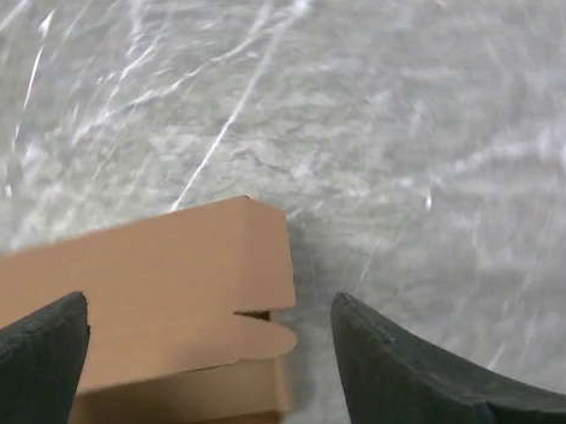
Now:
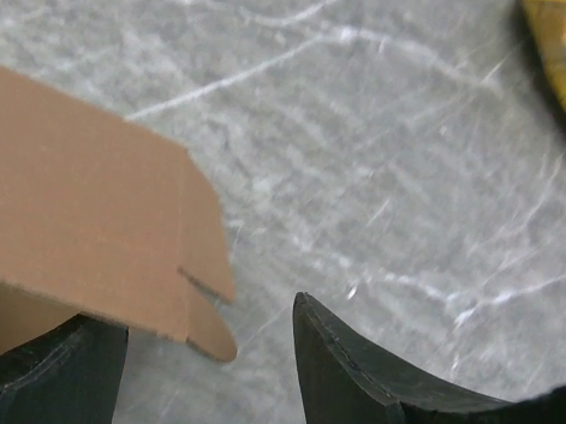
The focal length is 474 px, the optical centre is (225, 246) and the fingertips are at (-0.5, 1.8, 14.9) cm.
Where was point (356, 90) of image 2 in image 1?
[336, 39]
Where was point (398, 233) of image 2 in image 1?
[446, 123]
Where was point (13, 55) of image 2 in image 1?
[100, 205]
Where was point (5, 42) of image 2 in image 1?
[92, 202]
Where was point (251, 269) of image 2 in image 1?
[328, 237]
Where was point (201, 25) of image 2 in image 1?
[193, 94]
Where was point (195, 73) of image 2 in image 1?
[208, 130]
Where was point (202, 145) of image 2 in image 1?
[241, 175]
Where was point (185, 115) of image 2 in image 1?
[218, 163]
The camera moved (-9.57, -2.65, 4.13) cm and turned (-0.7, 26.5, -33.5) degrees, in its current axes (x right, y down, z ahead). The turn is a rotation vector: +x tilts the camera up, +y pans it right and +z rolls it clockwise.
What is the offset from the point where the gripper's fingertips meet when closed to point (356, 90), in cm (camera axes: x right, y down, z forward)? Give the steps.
Same point in image 1: (336, 39)
Lens distortion: small
Corrected for the turn = (336, 39) rotated by (0.7, -26.5, 33.5) degrees = (220, 73)
Parallax in x = 220 − 356 = -136 px
Pixels from centre = 220 − 225 = -5 px
Depth = (focal length × move right − pixels from centre × move ahead) / parallax = (474 × (-9.57) − (-5) × 4.13) / (-136) = (-4536.18 − (-20.65)) / (-136) = -4515.53 / (-136) = 33.2 cm
Right of the camera = (x − centre x) × depth / focal length = (356 − 225) × 33.2 / 474 = 9.2 cm
Down from the camera = (y − centre y) × depth / focal length = (90 − 246) × 33.2 / 474 = -10.9 cm
Offset = (right, down, depth) − fingertips = (9.2, -10.9, 33.2) − (-0.5, 1.8, 14.9) = (9.7, -12.7, 18.3) cm
Between the fingers? no
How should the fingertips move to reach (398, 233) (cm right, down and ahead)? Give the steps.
Same point in image 1: (446, 123)
Lens distortion: small
Corrected for the turn = (446, 123) rotated by (0.7, -26.5, 33.5) degrees = (252, 199)
Parallax in x = 252 − 398 = -146 px
Pixels from centre = 252 − 225 = 27 px
Depth = (focal length × move right − pixels from centre × move ahead) / parallax = (474 × (-9.57) − 27 × 4.13) / (-146) = (-4536.18 − 111.51) / (-146) = -4647.69 / (-146) = 31.8 cm
Right of the camera = (x − centre x) × depth / focal length = (398 − 225) × 31.8 / 474 = 11.6 cm
Down from the camera = (y − centre y) × depth / focal length = (233 − 246) × 31.8 / 474 = -0.9 cm
Offset = (right, down, depth) − fingertips = (11.6, -0.9, 31.8) − (-0.5, 1.8, 14.9) = (12.1, -2.7, 16.9) cm
Between the fingers? no
